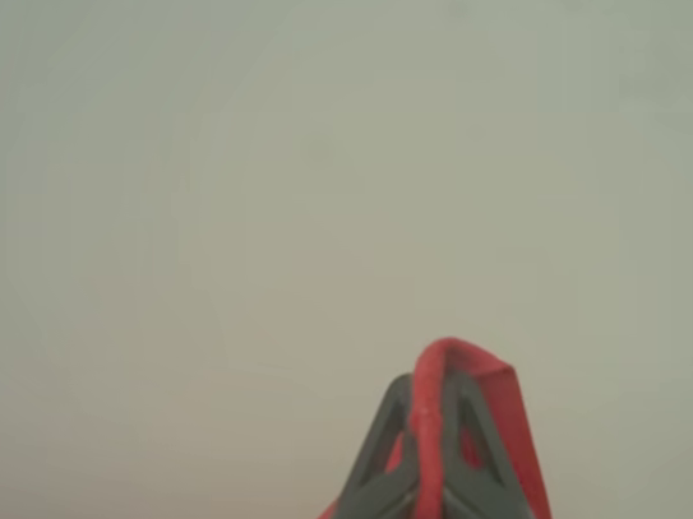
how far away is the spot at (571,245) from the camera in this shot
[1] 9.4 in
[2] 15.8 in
[1]
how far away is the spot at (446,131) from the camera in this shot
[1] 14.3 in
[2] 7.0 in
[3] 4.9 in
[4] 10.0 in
[4]
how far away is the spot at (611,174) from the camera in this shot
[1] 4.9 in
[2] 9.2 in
[2]
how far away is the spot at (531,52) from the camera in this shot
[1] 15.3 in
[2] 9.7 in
[2]
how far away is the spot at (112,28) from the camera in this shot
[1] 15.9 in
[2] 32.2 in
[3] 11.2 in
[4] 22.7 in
[3]
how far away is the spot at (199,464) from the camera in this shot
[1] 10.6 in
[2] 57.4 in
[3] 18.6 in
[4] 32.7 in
[1]
